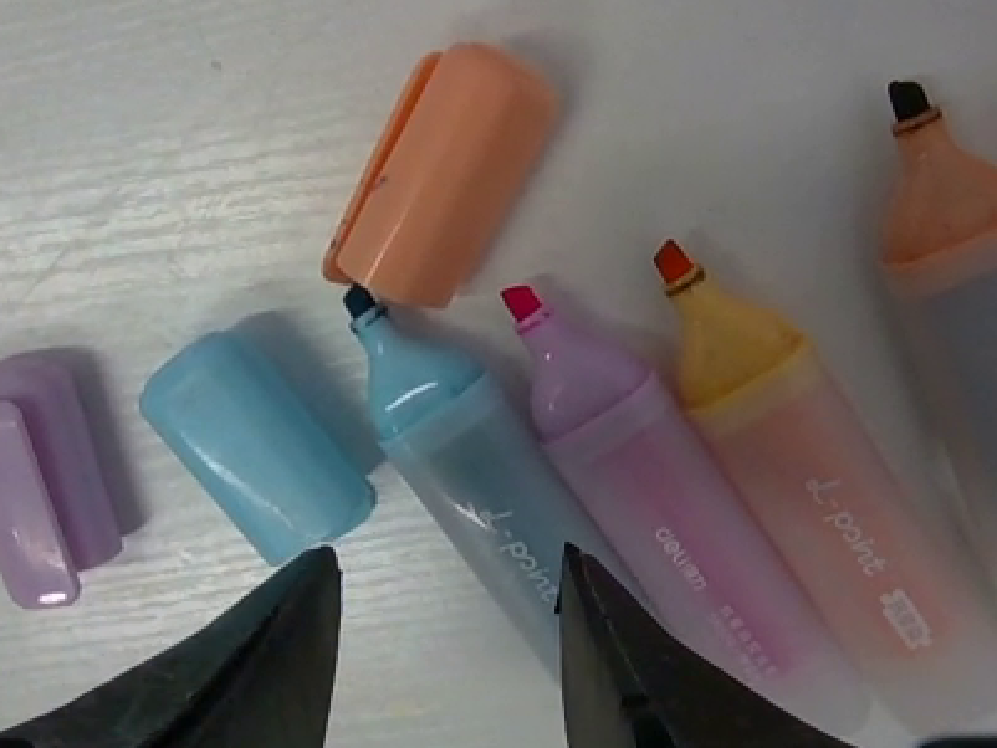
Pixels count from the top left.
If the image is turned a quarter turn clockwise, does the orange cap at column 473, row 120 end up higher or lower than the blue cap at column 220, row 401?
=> Lower.
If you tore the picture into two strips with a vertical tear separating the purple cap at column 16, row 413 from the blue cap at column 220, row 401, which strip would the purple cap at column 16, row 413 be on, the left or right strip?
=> Left.
